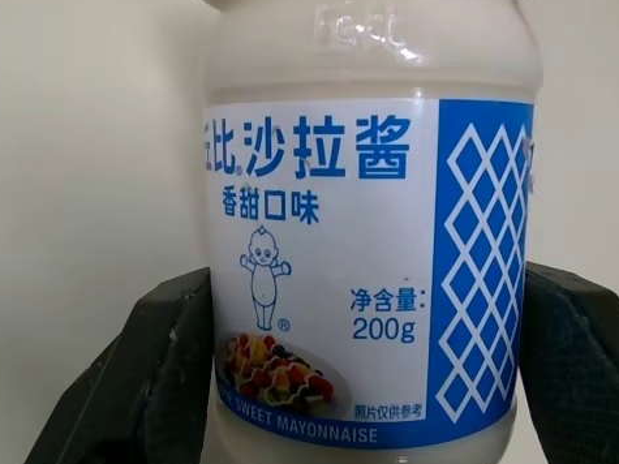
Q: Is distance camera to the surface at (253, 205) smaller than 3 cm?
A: No.
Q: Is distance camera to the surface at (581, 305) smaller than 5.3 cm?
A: No.
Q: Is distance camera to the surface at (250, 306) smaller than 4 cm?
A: No.
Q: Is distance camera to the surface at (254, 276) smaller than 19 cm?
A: Yes.
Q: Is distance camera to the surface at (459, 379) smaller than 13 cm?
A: Yes.
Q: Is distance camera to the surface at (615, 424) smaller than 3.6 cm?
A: No.
